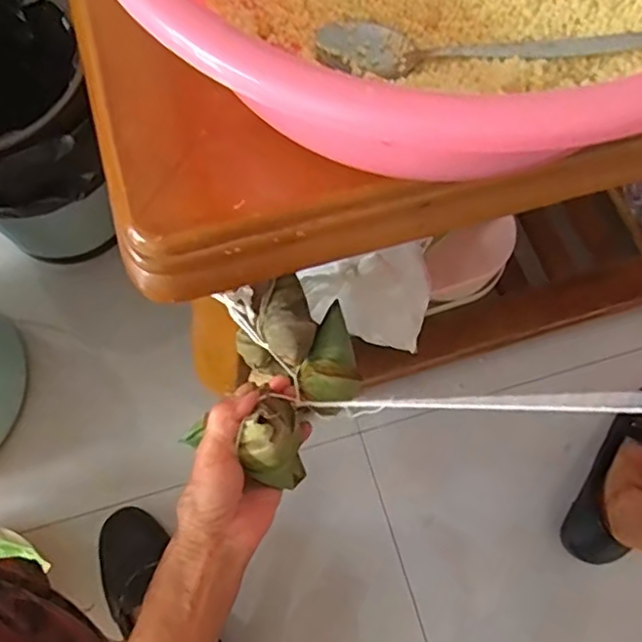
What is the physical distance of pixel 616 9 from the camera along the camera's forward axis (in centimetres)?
31.6

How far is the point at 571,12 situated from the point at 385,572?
569 mm

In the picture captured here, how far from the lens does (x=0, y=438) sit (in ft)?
2.35

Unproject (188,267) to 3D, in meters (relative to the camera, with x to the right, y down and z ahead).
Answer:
(-0.074, -0.030, 0.347)

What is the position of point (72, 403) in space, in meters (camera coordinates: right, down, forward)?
(-0.321, 0.106, 0.802)

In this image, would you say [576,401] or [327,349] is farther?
[327,349]

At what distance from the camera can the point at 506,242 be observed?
25.59 inches

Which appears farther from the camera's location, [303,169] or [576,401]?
[303,169]

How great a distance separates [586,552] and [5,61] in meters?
0.84

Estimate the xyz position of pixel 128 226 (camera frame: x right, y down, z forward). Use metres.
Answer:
(-0.107, -0.053, 0.348)

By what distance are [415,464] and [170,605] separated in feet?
1.28

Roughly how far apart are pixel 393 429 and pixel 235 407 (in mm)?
339

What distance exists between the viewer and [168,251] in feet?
1.11

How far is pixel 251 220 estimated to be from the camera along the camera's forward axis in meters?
0.34

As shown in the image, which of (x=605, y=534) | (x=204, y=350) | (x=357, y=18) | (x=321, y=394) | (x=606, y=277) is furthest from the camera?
(x=606, y=277)

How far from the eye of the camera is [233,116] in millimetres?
353

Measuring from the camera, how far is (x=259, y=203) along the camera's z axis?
1.116ft

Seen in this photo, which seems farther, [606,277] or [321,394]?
[606,277]

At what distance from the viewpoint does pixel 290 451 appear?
40.0 centimetres

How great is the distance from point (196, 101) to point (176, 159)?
36 millimetres

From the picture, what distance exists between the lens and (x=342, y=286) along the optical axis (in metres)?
0.60

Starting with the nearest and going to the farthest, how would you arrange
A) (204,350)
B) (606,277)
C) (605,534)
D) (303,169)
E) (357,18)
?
1. (303,169)
2. (357,18)
3. (204,350)
4. (605,534)
5. (606,277)

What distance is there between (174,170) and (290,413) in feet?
0.57
